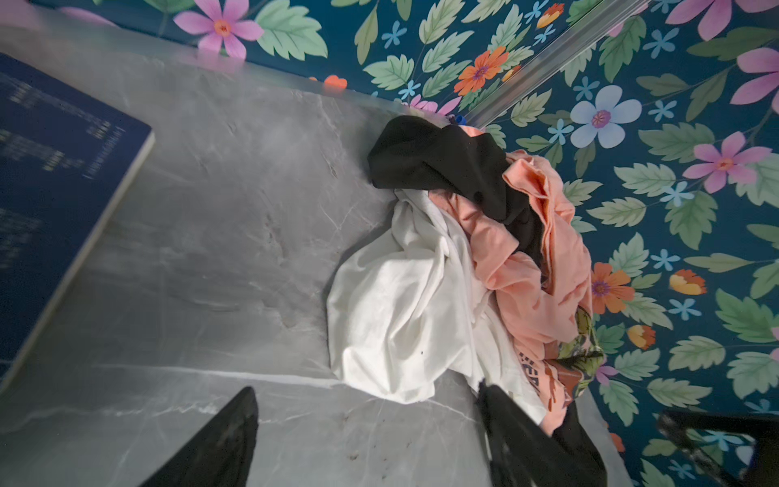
[request] Which object is farther from the gripper's fingertips in 3D space, the black garment at pixel <420, 156> or the white cloth at pixel <415, 322>?
[reply] the black garment
[request] To line up with the peach-pink garment at pixel <536, 310>, should the gripper sidestep left or right?
[reply] right
[request] vertically in the picture, does the peach-pink garment at pixel <536, 310> go down or up to reach the black garment at pixel <420, 156>?
[reply] up
